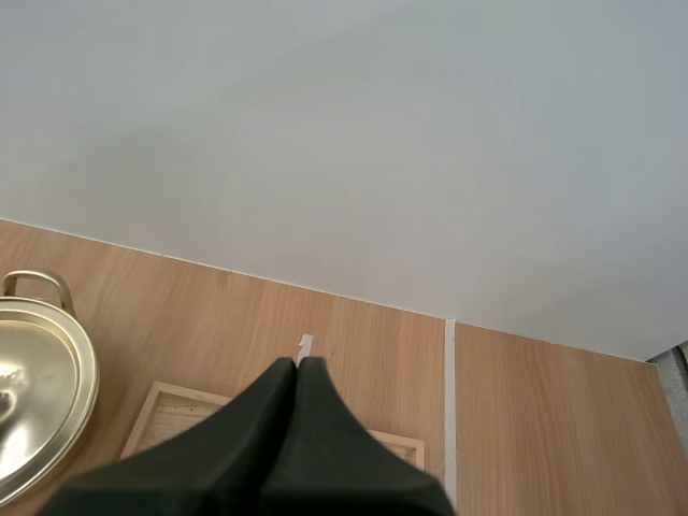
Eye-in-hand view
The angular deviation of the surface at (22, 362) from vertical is 80 deg.
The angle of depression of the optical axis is 54 deg.
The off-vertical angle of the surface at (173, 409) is 88 deg.
